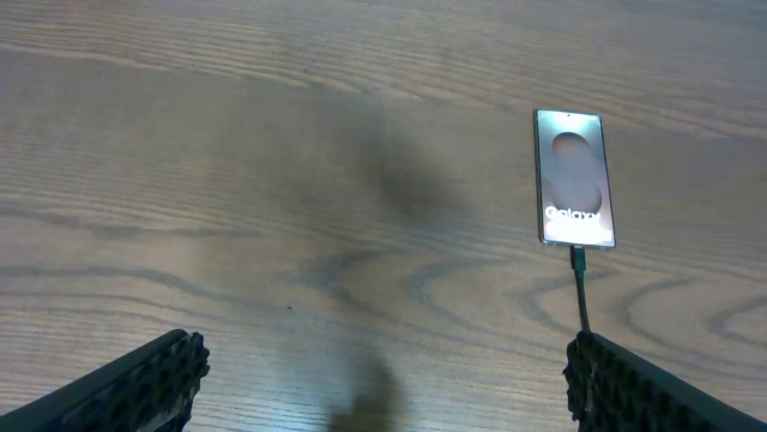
**Question:** Would the gripper still be short of the phone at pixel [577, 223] after advancing 9 in in the direction it points? Write 1 for yes and 0 for no.
**Answer:** 1

**Question:** How far to the side of the end effector does the phone lie? Give it in inches. Round it. Tell me briefly.
**Answer:** Close to 8 in to the right.

